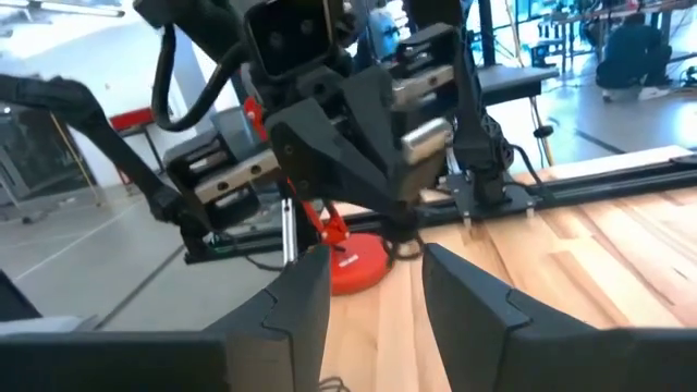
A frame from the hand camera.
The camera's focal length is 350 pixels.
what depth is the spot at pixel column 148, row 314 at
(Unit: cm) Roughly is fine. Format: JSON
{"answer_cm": 216}
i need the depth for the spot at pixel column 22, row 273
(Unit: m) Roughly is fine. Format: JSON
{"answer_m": 3.29}
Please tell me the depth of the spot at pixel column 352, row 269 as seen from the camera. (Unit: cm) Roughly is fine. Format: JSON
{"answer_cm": 55}
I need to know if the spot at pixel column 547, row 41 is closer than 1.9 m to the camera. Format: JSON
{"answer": false}
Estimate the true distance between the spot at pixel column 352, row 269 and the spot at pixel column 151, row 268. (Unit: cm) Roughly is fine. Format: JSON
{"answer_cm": 271}
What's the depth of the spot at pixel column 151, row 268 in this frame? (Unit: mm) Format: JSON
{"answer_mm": 2754}
